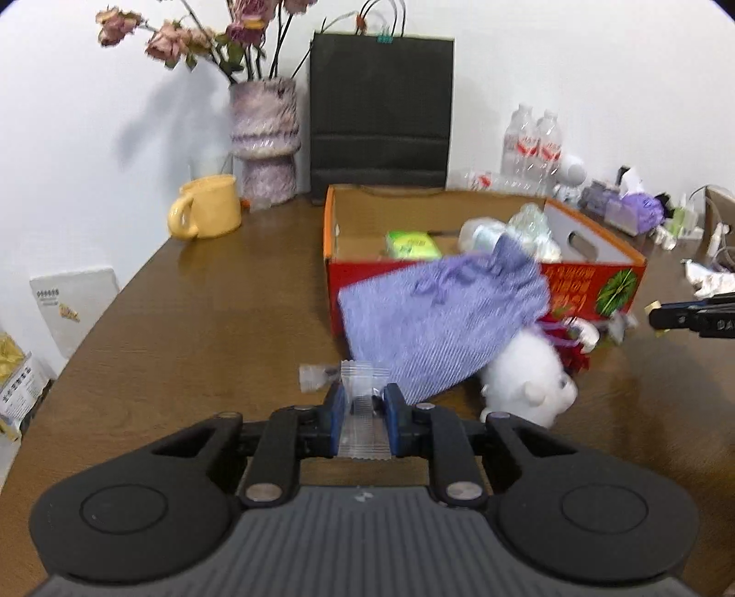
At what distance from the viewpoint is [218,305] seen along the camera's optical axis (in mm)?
326

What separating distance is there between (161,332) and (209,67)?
1.972 ft

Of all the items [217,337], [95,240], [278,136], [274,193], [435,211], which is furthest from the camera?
[95,240]

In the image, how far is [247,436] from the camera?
8.8 cm

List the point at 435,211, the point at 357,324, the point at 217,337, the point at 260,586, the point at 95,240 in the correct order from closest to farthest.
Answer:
the point at 260,586, the point at 357,324, the point at 217,337, the point at 435,211, the point at 95,240

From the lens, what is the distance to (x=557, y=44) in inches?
20.87

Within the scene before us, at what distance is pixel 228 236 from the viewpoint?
485 millimetres

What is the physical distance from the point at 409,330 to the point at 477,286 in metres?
0.052

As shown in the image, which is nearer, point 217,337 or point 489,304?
point 489,304

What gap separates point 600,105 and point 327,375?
0.925 m

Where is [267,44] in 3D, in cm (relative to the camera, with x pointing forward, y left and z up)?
(52.4, 19.9, 53.5)

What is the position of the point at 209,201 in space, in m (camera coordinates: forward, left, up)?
(0.455, 0.232, 0.157)

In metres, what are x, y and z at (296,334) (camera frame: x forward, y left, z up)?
(0.290, 0.059, -0.022)

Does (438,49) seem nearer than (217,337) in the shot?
No

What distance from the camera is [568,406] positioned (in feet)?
0.611

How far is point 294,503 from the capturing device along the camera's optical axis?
5.6 centimetres

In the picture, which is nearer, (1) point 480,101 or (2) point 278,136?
(2) point 278,136

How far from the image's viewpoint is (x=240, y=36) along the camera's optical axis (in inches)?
14.40

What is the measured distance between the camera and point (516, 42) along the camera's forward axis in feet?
1.764

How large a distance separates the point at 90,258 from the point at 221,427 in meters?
0.987

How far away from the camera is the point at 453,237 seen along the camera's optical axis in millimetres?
475

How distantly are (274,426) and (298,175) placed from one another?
0.678 metres

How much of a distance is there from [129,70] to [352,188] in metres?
0.644
